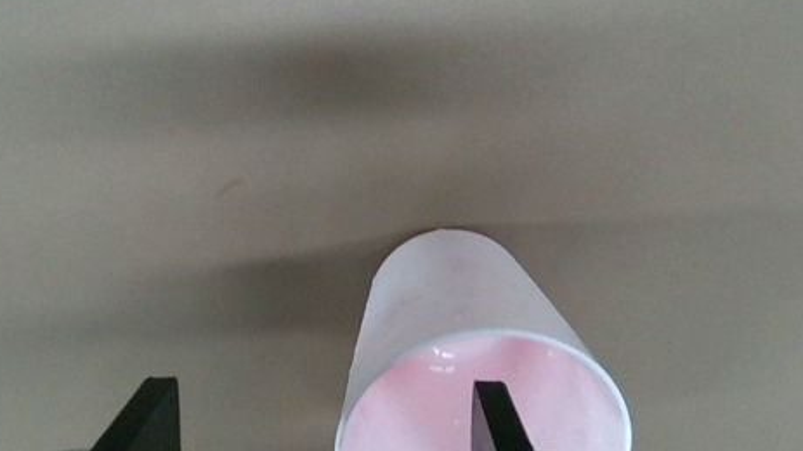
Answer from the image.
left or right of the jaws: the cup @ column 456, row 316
right
